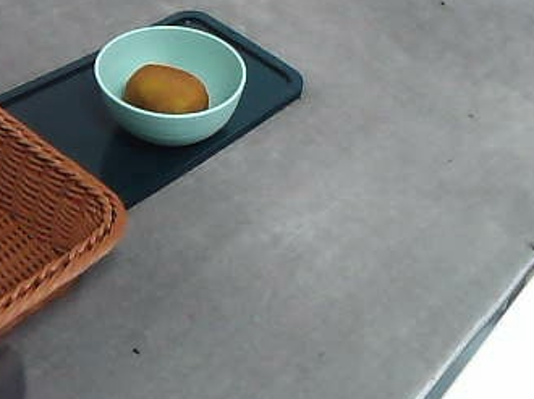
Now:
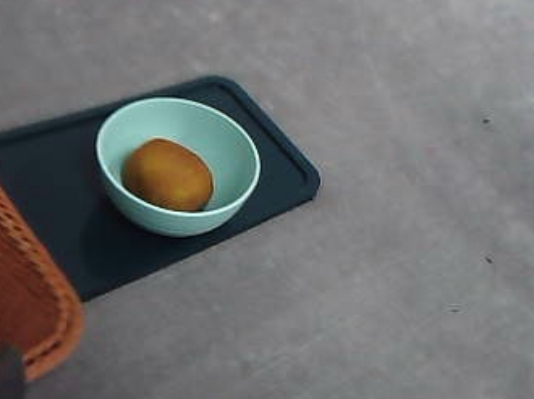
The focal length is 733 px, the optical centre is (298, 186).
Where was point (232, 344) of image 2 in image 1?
[258, 223]
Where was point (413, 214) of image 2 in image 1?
[394, 90]
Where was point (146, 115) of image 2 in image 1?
[132, 45]
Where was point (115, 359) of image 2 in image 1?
[160, 252]
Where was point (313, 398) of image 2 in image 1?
[340, 250]
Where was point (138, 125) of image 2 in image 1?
[127, 54]
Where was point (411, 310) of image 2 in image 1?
[411, 168]
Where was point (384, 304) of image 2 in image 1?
[385, 167]
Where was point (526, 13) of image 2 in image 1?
out of view
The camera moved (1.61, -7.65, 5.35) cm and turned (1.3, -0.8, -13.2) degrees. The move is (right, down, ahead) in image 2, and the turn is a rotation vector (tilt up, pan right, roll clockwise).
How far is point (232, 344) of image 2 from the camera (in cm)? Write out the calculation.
Same point in image 1: (258, 223)
Lens distortion: small
With the camera's turn undone = (258, 223) rotated by (-1.3, 0.8, 13.2) degrees = (259, 231)
Shift in y = 231 - 344 = -113 px
Pixels from centre = 231 - 186 = 45 px
Depth = (focal length · move down - pixels from centre · move ahead) / shift = (733 · (-7.65) - 45 · 5.35) / (-113) = (-5607.45 - 240.75) / (-113) = -5848.2 / (-113) = 51.8 cm
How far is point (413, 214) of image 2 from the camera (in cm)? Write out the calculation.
Same point in image 1: (394, 90)
Lens distortion: small
With the camera's turn undone = (394, 90) rotated by (-1.3, 0.8, 13.2) degrees = (422, 132)
Shift in y = 132 - 214 = -82 px
Pixels from centre = 132 - 186 = -54 px
Depth = (focal length · move down - pixels from centre · move ahead) / shift = (733 · (-7.65) - (-54) · 5.35) / (-82) = (-5607.45 - (-288.9)) / (-82) = -5318.55 / (-82) = 64.9 cm
